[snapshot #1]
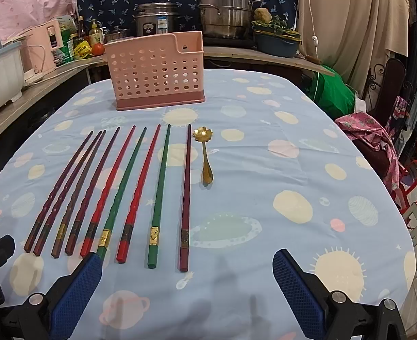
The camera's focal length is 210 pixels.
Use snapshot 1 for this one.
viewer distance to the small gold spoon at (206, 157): 11.0 inches
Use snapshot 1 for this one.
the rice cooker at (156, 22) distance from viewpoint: 35.0 inches
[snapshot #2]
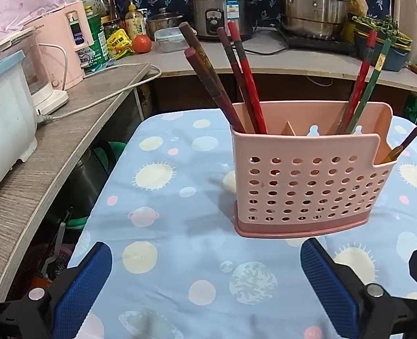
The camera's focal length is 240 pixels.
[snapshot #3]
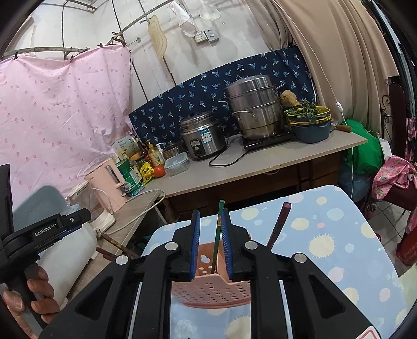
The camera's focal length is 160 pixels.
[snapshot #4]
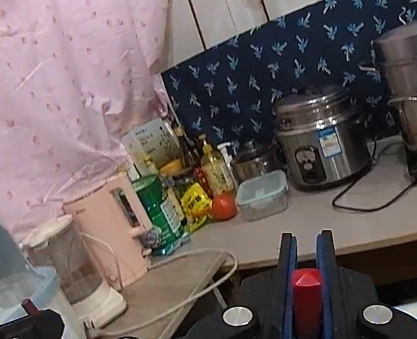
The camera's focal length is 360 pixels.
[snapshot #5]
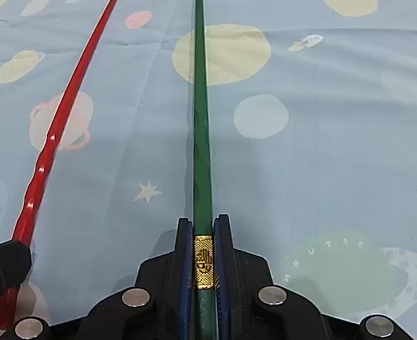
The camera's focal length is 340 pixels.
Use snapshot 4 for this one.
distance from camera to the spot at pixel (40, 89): 37.1 inches
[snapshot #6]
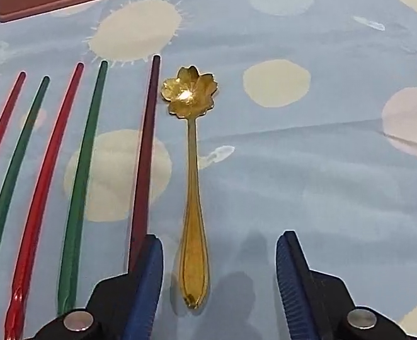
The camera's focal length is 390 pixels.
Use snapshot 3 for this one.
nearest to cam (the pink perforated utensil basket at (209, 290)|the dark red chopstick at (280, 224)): the dark red chopstick
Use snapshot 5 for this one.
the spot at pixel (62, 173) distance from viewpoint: 6.2 inches
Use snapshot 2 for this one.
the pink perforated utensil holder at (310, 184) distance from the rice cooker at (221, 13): 31.6 inches
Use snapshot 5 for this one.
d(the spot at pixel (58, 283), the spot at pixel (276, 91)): 5.2 inches
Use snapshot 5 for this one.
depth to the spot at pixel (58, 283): 5.1 inches
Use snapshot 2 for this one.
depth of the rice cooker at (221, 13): 29.9 inches
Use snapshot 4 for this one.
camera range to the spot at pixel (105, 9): 45.3 inches
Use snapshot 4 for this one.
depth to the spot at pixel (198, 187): 46.8 inches
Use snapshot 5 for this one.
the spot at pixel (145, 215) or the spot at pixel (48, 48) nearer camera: the spot at pixel (145, 215)
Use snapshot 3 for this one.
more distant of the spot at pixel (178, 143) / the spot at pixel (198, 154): the spot at pixel (178, 143)
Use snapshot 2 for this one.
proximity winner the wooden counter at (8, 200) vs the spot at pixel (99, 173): the wooden counter at (8, 200)
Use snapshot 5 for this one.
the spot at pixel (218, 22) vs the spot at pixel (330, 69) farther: the spot at pixel (218, 22)
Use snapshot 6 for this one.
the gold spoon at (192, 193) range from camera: 6.6 inches
